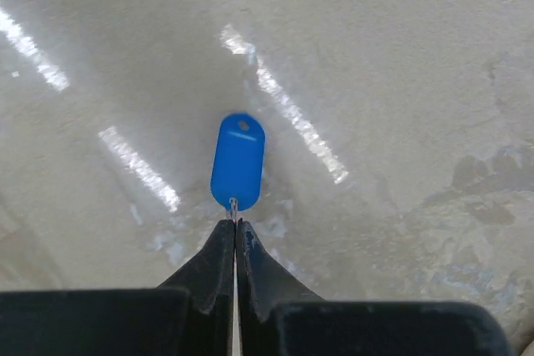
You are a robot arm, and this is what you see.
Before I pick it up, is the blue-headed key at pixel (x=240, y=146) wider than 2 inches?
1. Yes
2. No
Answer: 2. No
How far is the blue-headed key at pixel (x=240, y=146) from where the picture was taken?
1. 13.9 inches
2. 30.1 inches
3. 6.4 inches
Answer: 3. 6.4 inches
